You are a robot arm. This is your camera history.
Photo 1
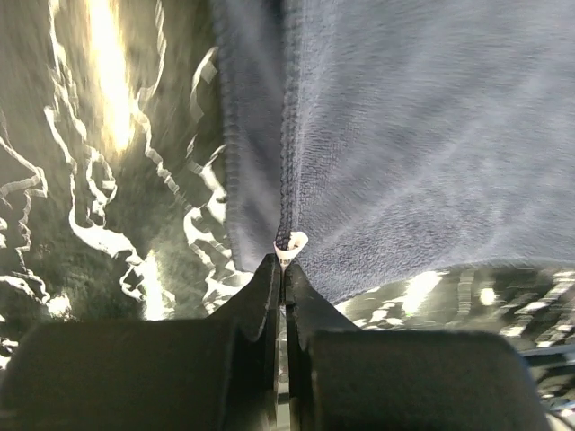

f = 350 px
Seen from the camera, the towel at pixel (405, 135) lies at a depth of 168 mm.
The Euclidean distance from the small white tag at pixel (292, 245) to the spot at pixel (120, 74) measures 95 mm.
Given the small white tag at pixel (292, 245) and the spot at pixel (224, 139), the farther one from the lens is the spot at pixel (224, 139).
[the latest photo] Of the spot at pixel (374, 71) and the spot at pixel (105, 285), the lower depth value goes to the spot at pixel (374, 71).
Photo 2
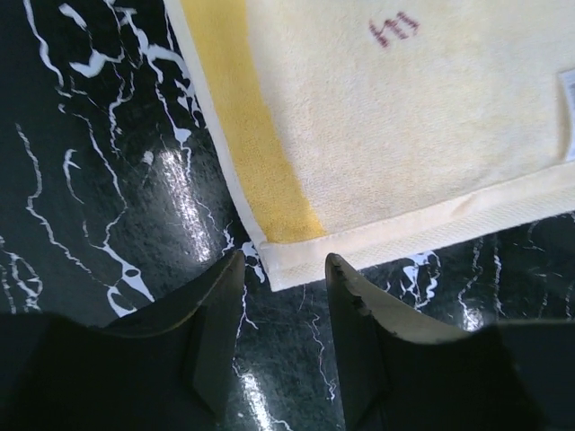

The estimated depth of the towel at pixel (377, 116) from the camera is 170 mm.
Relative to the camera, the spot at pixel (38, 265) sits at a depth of 188 mm.
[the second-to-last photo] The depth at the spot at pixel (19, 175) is 151 mm.
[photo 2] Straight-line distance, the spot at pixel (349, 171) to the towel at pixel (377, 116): 30 mm.
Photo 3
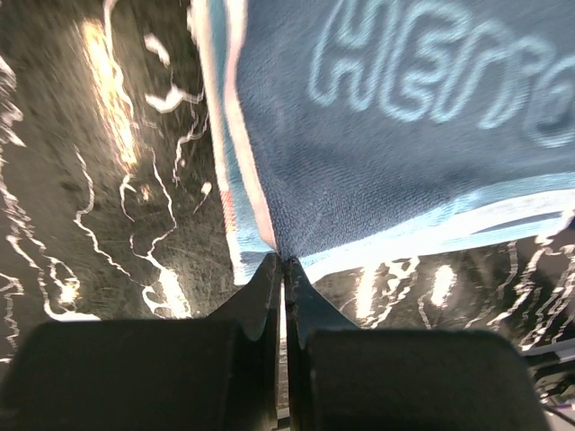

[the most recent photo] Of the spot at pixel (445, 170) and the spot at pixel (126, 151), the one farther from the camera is the spot at pixel (445, 170).
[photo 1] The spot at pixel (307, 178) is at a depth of 171 mm.
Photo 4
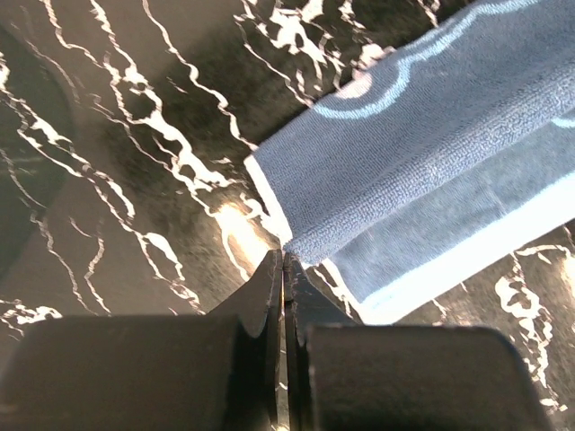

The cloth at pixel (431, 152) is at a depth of 139 mm.
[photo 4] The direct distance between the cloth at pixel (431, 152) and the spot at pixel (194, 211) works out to 155 mm.
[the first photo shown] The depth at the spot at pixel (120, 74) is 135 mm.
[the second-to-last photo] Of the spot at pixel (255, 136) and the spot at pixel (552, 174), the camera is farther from the spot at pixel (552, 174).
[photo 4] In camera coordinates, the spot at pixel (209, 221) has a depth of 236 mm.
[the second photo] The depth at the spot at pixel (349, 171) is 179 mm.
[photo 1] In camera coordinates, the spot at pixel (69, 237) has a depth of 175 mm.
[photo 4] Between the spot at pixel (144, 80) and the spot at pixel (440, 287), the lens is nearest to the spot at pixel (144, 80).
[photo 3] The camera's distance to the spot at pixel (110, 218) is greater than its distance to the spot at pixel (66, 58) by 44 mm.
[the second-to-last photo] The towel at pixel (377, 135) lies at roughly 177 mm from the camera.
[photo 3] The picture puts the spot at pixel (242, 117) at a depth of 159 mm.
